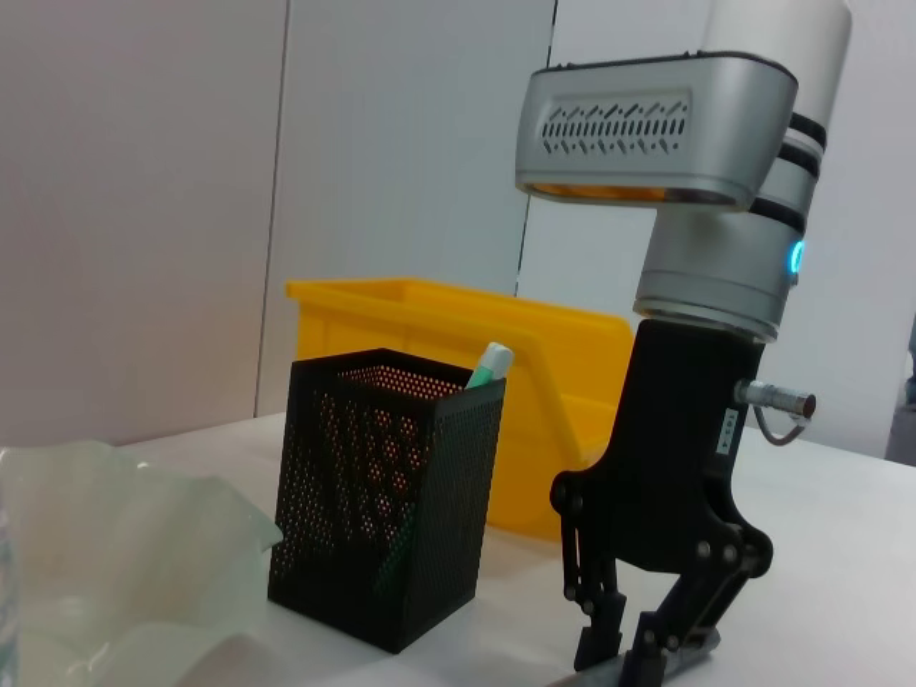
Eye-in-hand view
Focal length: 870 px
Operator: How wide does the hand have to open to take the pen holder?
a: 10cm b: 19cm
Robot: a
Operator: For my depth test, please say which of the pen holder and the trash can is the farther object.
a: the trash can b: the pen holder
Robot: a
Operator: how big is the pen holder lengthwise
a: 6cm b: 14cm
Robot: b
